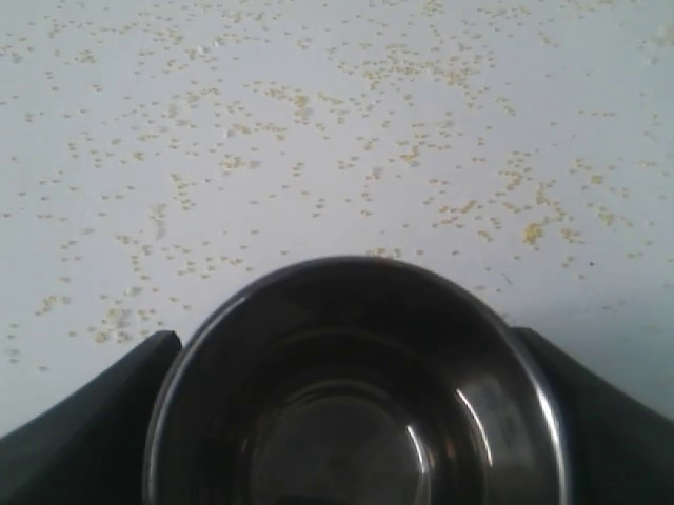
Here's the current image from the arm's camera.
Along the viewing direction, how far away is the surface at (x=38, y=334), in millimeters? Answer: 176 mm
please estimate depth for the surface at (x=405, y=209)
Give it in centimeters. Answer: 19.0 cm
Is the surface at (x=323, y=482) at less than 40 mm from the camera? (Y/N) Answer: N
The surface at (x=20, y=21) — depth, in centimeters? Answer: 24.1 cm
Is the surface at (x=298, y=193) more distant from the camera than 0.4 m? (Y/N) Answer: N
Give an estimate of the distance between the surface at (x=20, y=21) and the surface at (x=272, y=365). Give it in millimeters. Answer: 217 mm
